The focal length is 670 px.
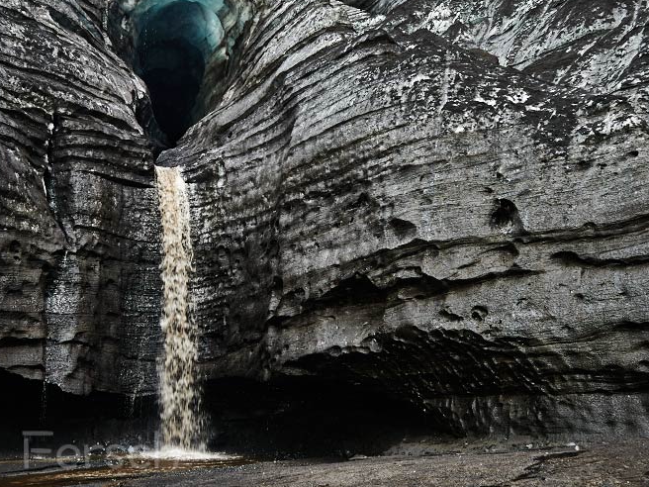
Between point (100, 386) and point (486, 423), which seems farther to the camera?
point (100, 386)

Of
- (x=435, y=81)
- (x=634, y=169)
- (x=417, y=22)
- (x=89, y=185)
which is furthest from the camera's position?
(x=417, y=22)

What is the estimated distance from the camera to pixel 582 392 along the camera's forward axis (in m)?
10.5

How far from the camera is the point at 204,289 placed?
15905mm

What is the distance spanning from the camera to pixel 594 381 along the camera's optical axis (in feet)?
34.2

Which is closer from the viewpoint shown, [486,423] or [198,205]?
[486,423]

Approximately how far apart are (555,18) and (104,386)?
50.8 ft

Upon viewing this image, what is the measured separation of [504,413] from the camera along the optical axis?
36.7ft

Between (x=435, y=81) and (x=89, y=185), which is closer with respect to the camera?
(x=435, y=81)

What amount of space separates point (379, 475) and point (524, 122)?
22.4ft

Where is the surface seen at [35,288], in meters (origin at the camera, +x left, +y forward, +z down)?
(5.87, 13.31, 0.91)

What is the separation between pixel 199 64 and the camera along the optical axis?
28914 millimetres

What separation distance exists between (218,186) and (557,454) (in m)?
10.6

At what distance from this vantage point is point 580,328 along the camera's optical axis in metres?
10.5

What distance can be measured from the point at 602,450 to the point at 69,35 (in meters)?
16.7

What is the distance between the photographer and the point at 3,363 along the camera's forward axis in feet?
41.3

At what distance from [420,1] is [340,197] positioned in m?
14.0

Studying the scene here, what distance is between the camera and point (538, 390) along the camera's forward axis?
10.9m

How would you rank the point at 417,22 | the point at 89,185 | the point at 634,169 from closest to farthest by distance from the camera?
the point at 634,169, the point at 89,185, the point at 417,22

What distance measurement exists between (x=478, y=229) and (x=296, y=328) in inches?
159

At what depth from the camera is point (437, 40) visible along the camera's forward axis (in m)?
15.0

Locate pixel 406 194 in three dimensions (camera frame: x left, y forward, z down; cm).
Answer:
(-145, 1232, -90)

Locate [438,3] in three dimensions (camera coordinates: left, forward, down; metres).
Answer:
(-3.99, 23.70, -8.46)
